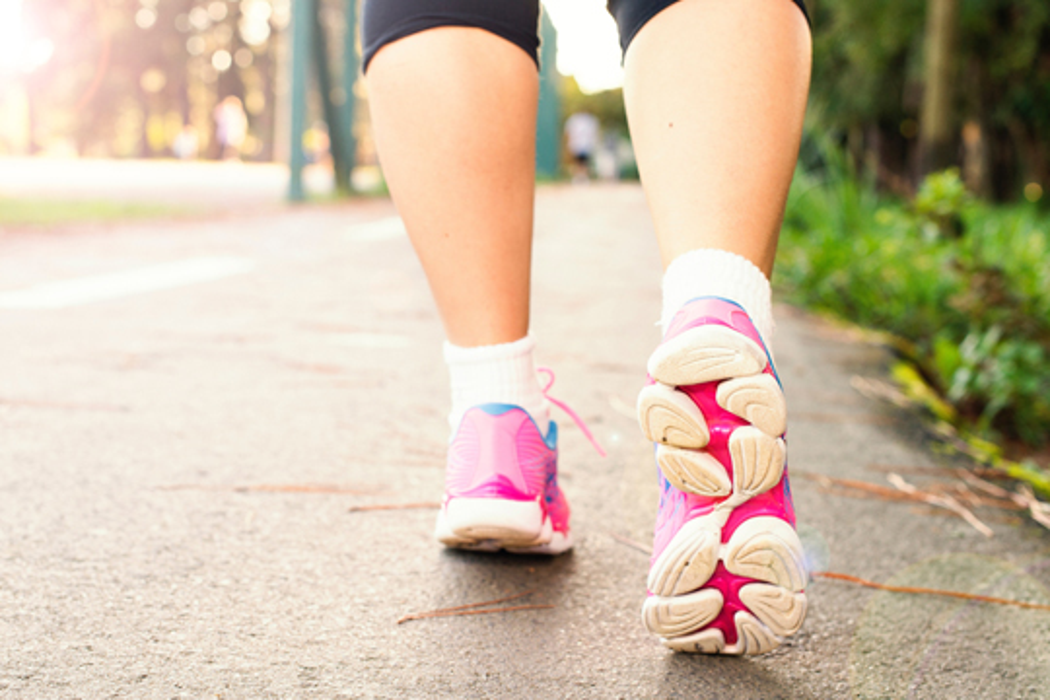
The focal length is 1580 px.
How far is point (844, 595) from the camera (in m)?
1.130
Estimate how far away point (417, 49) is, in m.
1.121
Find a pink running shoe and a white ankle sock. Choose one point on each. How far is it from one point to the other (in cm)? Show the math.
Pink running shoe: at (720, 489), depth: about 97.7 cm
White ankle sock: at (718, 284), depth: about 101.7 cm
Gap in the image plane: about 12.8 cm
Depth gap = 101.7 - 97.7 = 4.0 cm
Distance = sqrt(gap in the image plane^2 + depth gap^2) = sqrt(12.8^2 + 4.0^2) = 13.4 cm
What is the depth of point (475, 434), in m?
1.145
